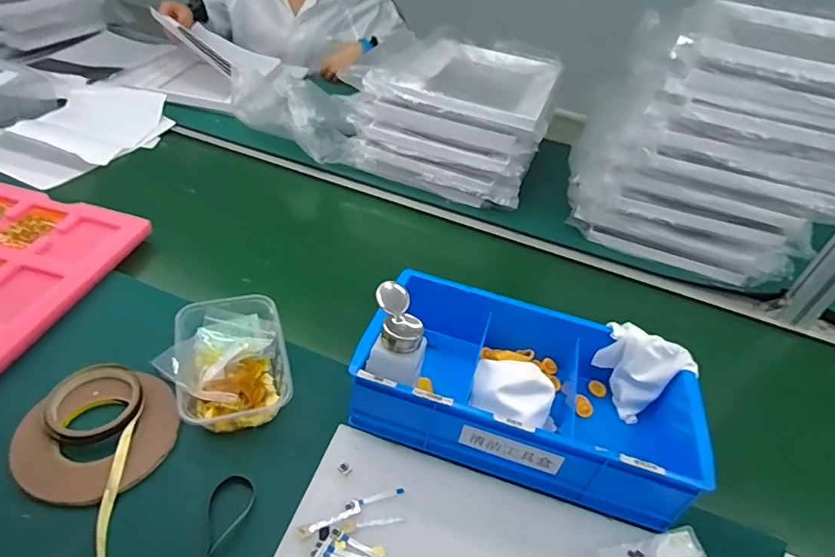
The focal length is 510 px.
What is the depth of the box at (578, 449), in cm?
57.0
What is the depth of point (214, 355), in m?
0.560
